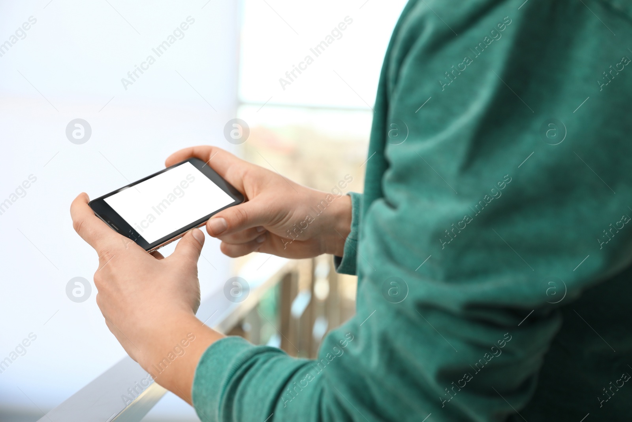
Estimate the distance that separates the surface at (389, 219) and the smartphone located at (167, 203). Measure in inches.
11.6
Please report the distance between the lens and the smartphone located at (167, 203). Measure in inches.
20.4
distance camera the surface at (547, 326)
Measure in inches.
10.9
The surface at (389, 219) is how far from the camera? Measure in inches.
11.0
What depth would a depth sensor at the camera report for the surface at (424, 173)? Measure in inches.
10.8
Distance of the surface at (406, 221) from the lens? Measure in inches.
10.8
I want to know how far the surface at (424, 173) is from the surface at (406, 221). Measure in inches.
1.0
